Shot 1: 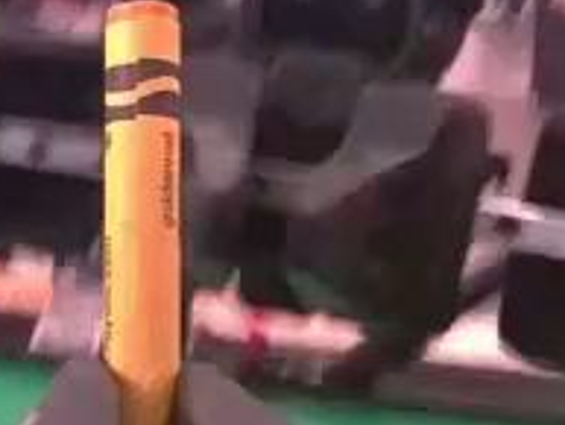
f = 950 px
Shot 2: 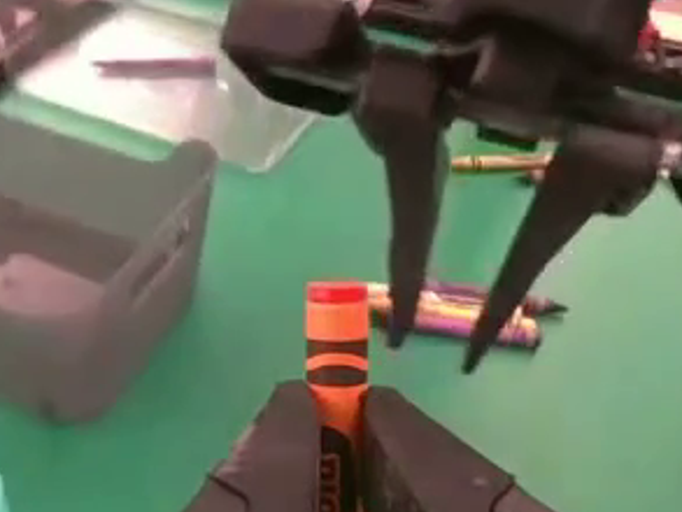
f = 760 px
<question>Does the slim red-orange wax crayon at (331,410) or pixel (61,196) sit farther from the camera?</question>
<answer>pixel (61,196)</answer>
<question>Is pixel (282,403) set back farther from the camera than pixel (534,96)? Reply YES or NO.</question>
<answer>NO</answer>
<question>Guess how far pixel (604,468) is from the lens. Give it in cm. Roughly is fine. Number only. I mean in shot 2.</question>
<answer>35</answer>
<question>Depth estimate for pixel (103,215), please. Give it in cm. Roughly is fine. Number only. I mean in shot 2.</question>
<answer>42</answer>
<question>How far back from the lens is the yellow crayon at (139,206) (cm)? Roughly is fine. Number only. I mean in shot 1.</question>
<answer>10</answer>
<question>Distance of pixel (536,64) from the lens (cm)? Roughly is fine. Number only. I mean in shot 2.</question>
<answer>23</answer>
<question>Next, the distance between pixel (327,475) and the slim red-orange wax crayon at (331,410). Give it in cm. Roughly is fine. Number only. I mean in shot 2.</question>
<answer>2</answer>
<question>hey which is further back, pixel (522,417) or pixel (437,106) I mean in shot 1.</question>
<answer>pixel (522,417)</answer>
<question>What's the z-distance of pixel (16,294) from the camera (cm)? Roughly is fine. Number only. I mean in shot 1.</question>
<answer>75</answer>
